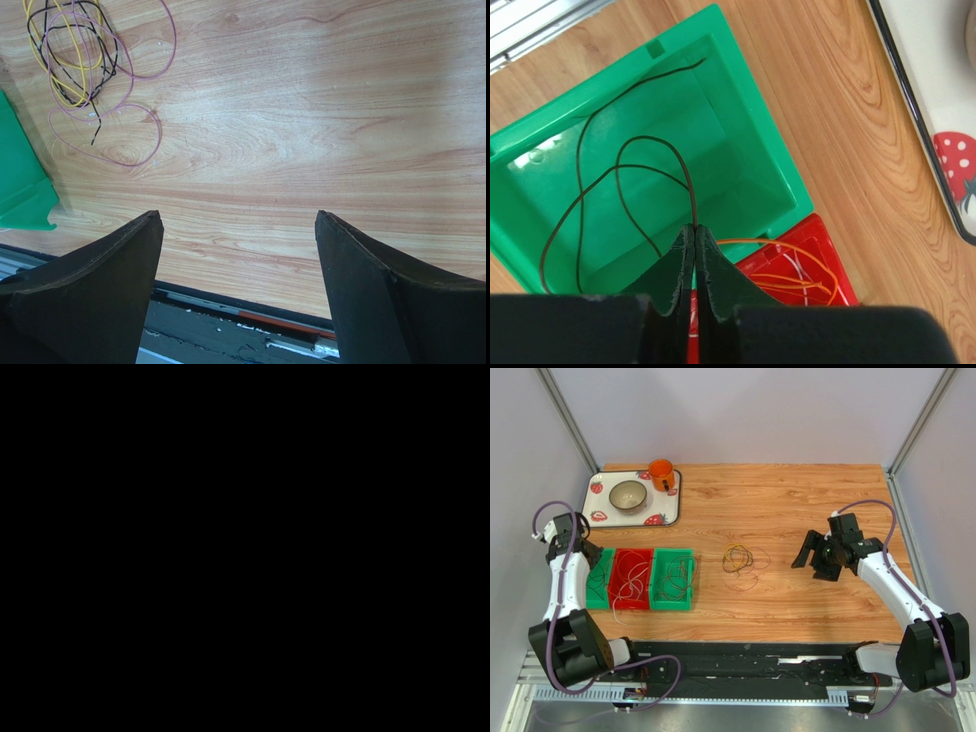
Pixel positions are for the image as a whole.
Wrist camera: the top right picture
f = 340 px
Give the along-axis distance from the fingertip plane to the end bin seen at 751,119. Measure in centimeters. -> It's 5.8 cm.
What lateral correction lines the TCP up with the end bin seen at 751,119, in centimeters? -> 2.8 cm to the right or so.
